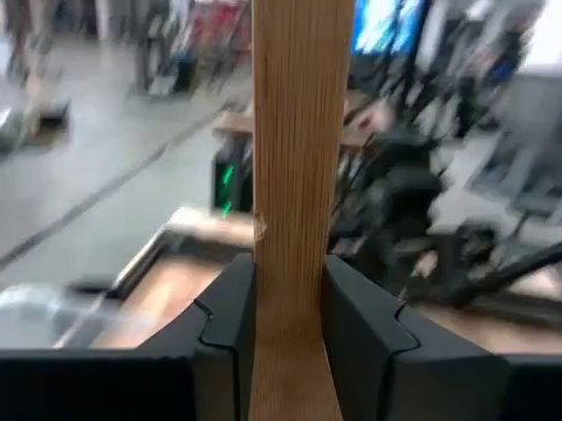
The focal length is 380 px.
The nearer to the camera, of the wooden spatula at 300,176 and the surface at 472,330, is the wooden spatula at 300,176.
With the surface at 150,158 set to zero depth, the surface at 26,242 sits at -137.7 cm.
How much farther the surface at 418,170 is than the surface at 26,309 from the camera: 11.3 cm.
